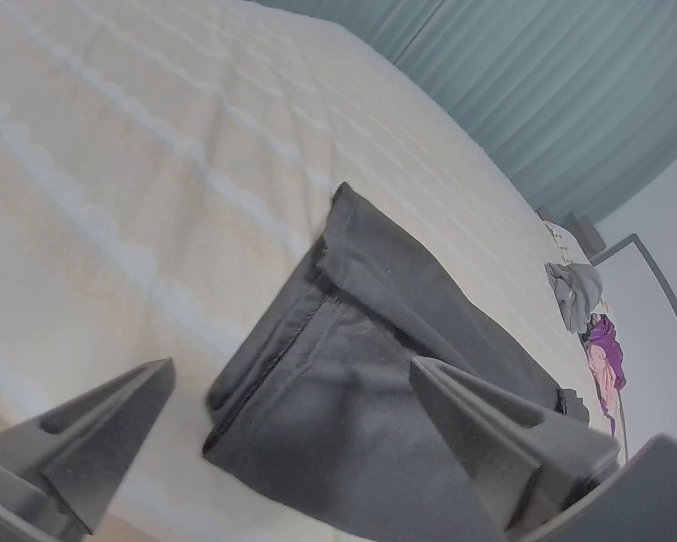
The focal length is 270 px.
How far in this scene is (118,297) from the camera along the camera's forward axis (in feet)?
0.300

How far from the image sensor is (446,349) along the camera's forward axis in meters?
0.198

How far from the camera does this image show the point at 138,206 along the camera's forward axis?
0.111m

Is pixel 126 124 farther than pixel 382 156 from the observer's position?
No

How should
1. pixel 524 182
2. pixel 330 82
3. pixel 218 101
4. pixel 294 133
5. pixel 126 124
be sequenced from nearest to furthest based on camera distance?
pixel 126 124 < pixel 218 101 < pixel 294 133 < pixel 330 82 < pixel 524 182

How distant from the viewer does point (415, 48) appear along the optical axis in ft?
3.761

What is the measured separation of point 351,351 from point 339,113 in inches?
11.62

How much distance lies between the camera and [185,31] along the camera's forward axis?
21.2 cm

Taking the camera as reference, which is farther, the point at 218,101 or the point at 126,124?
the point at 218,101

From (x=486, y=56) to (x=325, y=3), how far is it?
93.7cm

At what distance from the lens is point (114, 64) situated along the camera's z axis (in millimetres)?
130

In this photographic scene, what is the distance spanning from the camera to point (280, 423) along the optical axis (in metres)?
0.110

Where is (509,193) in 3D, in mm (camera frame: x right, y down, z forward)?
(655, -269, 918)

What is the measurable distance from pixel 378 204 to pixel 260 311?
172 mm

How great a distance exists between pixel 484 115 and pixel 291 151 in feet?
5.254

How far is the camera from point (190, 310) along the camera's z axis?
0.363 ft

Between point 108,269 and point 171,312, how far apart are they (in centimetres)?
3.5

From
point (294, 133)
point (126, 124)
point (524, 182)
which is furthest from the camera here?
point (524, 182)

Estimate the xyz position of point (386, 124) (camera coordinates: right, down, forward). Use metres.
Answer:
(0.086, -0.237, 0.404)

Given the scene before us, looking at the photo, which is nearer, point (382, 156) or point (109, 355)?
point (109, 355)

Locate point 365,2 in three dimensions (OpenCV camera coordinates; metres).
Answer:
(0.214, -1.407, 1.019)

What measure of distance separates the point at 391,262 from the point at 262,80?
24.1 cm

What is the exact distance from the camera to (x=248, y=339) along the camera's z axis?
12.4 centimetres
